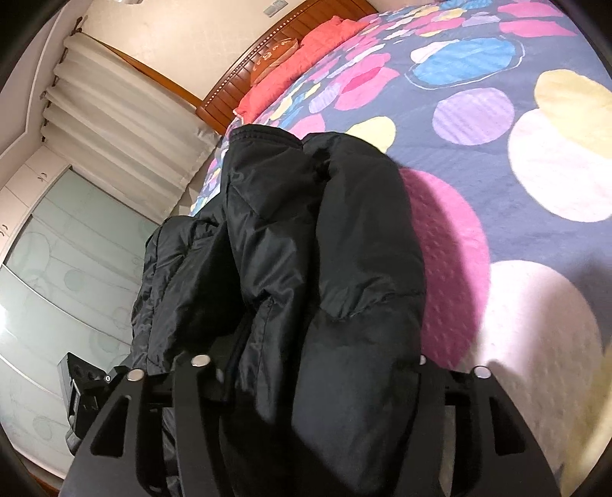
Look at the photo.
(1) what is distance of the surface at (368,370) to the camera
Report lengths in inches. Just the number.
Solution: 2.7
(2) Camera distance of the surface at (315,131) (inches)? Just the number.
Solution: 12.3
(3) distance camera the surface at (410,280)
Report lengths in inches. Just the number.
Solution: 3.6
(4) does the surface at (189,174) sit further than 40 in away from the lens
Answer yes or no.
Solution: yes
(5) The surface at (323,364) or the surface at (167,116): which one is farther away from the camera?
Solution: surface at (167,116)
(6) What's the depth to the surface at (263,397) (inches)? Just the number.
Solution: 3.4
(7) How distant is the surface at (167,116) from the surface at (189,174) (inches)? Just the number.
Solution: 22.6
